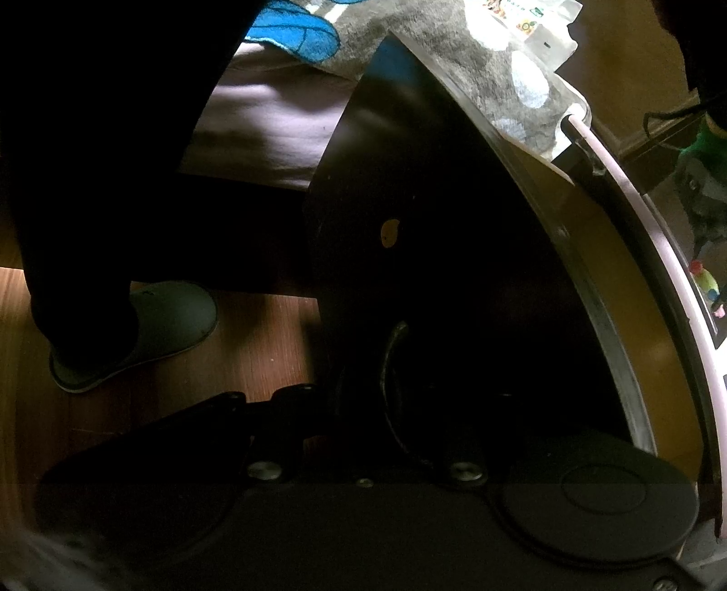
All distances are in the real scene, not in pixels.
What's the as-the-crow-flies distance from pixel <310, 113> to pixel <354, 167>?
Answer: around 11.9 cm
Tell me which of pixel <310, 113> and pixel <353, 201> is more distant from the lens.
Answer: pixel <310, 113>
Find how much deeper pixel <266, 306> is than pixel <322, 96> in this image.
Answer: around 20.3 cm
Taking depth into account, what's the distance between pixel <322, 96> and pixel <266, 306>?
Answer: around 30.9 cm
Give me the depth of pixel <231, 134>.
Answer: around 28.1 cm
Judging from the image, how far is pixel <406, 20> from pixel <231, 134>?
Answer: around 20.2 cm
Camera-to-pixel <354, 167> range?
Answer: around 22.1 cm
